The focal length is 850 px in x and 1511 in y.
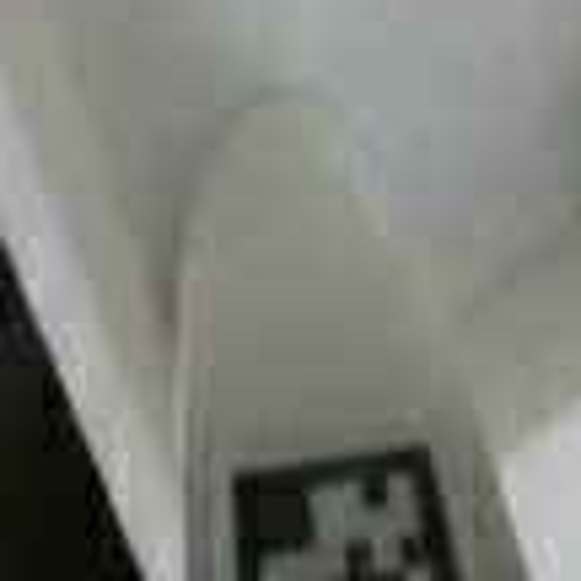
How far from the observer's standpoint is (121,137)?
5.04 inches

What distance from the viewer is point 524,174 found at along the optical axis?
0.448 feet

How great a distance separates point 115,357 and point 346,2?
0.151ft

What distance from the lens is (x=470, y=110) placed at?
0.13 m

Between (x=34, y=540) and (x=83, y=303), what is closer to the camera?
(x=83, y=303)

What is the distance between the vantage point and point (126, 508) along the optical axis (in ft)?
0.37

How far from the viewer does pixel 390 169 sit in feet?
0.44

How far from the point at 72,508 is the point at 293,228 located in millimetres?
57

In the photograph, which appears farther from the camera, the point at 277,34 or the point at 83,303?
the point at 277,34

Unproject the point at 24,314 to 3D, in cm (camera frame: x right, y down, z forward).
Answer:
(-4.2, 0.2, 13.5)

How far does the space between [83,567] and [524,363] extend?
76 mm

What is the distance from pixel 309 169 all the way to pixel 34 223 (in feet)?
0.12

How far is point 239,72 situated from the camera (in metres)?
0.13

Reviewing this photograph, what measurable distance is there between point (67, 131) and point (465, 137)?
0.06 metres

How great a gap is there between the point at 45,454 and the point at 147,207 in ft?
0.10

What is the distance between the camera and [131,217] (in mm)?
131

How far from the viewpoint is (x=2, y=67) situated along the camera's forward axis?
0.323ft

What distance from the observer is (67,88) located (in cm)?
12.0

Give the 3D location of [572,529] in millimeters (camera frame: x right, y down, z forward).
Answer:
(41, 19, 122)

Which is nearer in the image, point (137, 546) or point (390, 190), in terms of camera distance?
point (137, 546)

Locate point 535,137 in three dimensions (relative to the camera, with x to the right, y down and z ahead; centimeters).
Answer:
(3.9, -1.4, 13.5)
